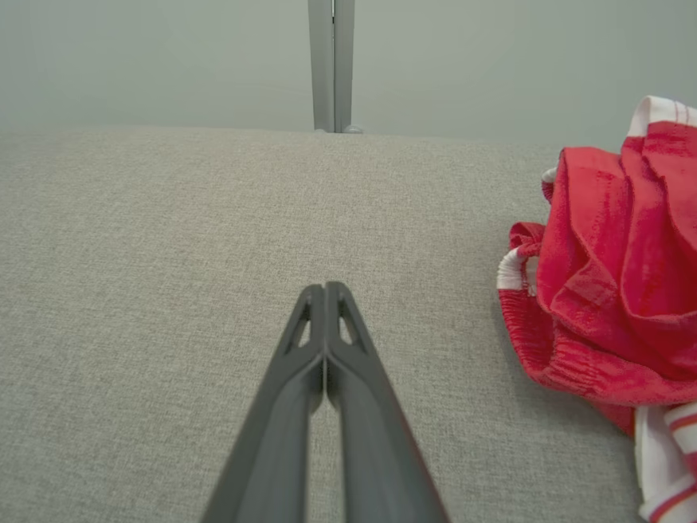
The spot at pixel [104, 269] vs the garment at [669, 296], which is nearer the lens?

the garment at [669, 296]

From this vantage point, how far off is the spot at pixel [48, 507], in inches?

about 5.5 inches

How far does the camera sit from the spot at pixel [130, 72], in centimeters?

about 65.6 centimeters

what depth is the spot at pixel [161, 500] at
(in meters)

about 0.142 meters

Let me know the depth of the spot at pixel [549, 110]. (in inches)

about 25.5 inches

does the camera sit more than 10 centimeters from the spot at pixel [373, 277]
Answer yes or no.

yes

